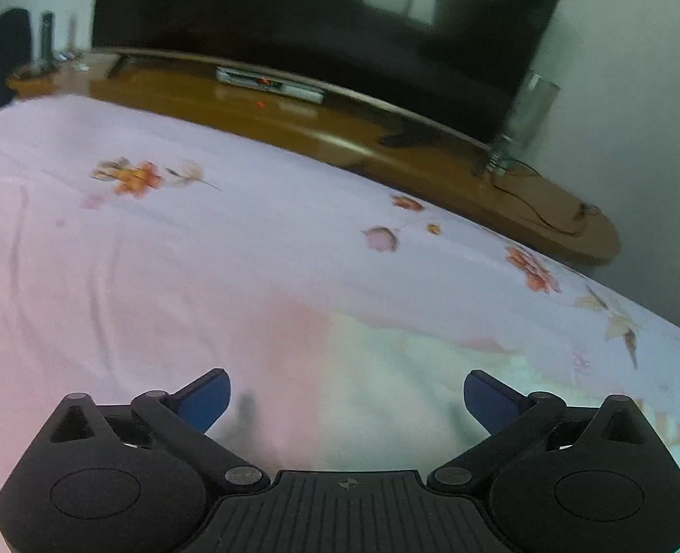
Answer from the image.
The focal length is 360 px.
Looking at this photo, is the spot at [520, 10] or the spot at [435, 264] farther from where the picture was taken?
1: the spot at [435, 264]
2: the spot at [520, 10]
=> 2: the spot at [520, 10]
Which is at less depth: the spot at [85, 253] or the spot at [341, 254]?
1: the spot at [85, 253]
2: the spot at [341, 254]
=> 1: the spot at [85, 253]
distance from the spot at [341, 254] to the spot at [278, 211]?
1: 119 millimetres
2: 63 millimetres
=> 2: 63 millimetres
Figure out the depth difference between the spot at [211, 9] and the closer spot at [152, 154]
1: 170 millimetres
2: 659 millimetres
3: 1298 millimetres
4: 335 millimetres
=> 4: 335 millimetres
